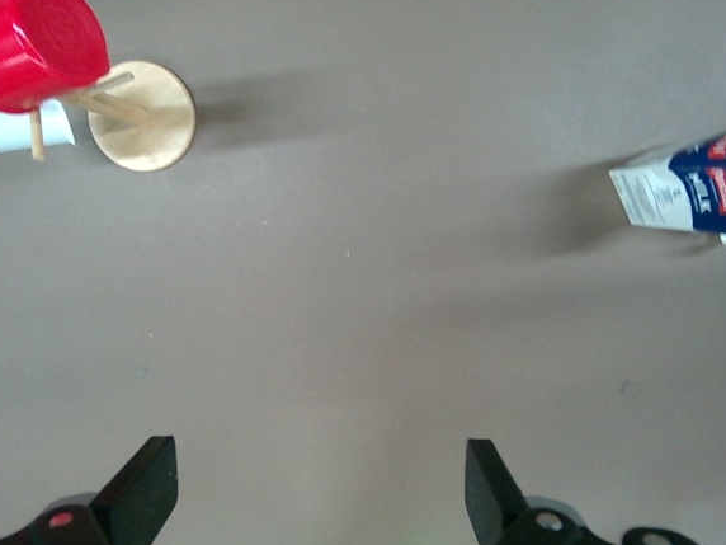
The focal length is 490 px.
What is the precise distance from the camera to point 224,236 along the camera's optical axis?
59.9 cm

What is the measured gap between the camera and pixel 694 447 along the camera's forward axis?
2.114 ft

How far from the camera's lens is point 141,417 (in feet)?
2.080

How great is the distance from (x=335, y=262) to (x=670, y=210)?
36.6 cm

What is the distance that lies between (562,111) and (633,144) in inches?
3.71

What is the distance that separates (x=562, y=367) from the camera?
0.627 m

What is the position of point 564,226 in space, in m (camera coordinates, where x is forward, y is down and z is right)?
(0.600, -0.055, 0.243)

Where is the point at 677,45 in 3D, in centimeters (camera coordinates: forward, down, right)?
(56.9, -25.9, 35.7)

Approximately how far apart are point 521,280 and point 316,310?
25.5 centimetres

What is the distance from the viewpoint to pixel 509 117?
58.0 cm

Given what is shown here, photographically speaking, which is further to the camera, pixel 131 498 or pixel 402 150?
pixel 402 150

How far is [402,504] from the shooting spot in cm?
65.5

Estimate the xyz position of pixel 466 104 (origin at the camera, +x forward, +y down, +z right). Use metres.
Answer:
(0.577, -0.195, 0.120)

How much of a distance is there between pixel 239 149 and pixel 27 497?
55.5 cm

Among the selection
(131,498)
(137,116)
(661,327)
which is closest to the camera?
(131,498)

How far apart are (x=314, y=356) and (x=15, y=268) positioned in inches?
15.38

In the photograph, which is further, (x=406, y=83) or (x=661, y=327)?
(x=661, y=327)

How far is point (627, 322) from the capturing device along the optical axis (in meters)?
0.618

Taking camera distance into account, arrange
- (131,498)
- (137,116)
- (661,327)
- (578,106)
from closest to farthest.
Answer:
(131,498) → (137,116) → (578,106) → (661,327)

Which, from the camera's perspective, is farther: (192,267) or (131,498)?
(192,267)

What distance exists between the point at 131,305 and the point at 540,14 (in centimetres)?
59.7

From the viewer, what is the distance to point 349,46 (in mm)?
566

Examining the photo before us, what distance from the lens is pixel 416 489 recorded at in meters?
0.651
